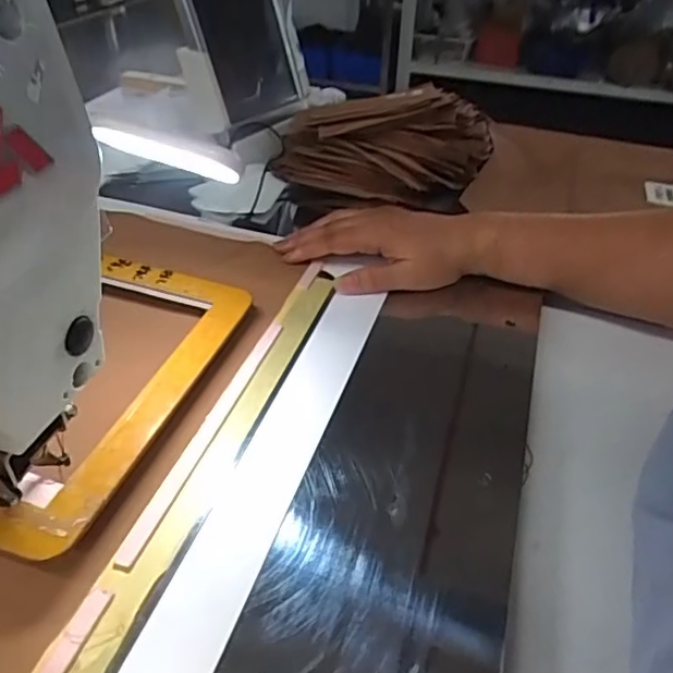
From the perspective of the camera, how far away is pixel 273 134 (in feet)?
2.338

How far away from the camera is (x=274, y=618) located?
0.293 metres

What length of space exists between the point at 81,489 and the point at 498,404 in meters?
0.255

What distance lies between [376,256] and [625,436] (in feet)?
0.775

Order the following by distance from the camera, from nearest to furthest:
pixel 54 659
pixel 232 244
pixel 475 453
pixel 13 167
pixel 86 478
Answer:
pixel 13 167, pixel 54 659, pixel 86 478, pixel 475 453, pixel 232 244

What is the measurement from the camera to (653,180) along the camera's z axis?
2.303ft

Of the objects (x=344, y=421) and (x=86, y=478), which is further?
(x=344, y=421)

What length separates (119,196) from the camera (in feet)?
1.994

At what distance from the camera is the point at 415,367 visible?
1.427 ft

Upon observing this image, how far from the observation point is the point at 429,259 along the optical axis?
49.4 cm

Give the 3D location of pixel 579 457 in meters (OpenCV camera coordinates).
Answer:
(0.149, 0.074, 0.374)

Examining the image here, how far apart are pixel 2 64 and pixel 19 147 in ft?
0.086

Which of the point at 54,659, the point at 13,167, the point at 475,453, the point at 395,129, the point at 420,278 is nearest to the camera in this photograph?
the point at 13,167

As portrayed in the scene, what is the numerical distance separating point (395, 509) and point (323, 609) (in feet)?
0.231

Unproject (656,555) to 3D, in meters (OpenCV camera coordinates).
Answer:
(0.131, 0.090, 0.251)

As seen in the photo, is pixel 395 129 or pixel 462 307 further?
pixel 395 129

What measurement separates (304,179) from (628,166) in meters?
0.387

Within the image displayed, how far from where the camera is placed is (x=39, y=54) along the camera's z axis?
0.214 metres

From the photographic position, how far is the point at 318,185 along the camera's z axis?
0.640m

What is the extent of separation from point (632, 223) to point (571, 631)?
30.6 centimetres

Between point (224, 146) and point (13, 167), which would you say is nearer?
point (13, 167)

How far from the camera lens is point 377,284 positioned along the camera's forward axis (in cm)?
49.6

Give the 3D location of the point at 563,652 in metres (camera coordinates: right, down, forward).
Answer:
(0.108, 0.150, 0.290)
